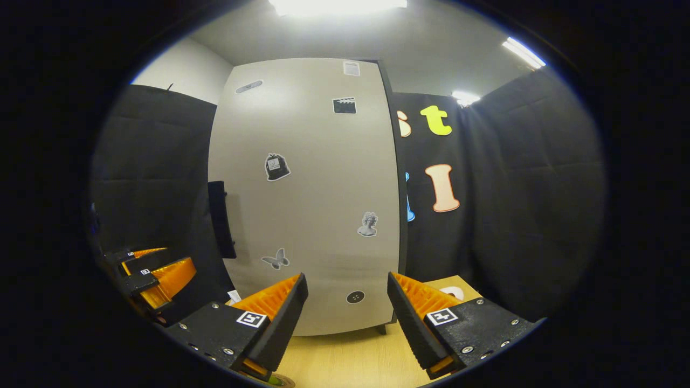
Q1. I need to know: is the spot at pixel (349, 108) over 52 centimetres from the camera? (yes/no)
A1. no

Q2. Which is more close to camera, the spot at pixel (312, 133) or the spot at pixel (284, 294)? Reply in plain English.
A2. Of the spot at pixel (312, 133) and the spot at pixel (284, 294), the camera is closer to the spot at pixel (284, 294).

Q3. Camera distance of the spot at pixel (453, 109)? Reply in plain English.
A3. Looking through the camera, the spot at pixel (453, 109) is about 88.4 centimetres away.

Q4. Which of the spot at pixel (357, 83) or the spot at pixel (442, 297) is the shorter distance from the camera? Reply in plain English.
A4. Looking at the spot at pixel (357, 83) and the spot at pixel (442, 297), the camera sits closer to the spot at pixel (442, 297).

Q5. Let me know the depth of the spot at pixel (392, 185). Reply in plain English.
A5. Relative to the camera, the spot at pixel (392, 185) sits at a depth of 30.5 centimetres.

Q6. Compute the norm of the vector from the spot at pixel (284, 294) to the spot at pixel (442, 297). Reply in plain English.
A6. The spot at pixel (442, 297) lies at a distance from the spot at pixel (284, 294) of about 11.5 centimetres.

